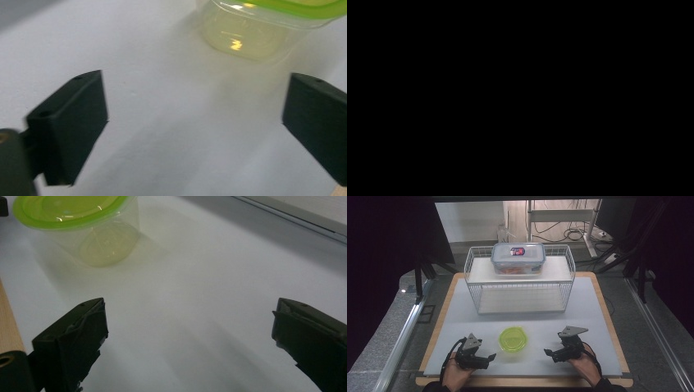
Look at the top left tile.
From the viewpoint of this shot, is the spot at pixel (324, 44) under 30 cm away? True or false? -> true
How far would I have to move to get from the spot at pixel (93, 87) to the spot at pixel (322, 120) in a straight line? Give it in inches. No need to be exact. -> about 3 in
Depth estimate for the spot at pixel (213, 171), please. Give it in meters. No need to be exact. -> about 0.13 m
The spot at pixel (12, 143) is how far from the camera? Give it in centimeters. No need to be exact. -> about 7 cm
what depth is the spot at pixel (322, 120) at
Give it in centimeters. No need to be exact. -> about 8 cm
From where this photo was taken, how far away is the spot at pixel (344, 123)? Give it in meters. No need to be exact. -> about 0.07 m
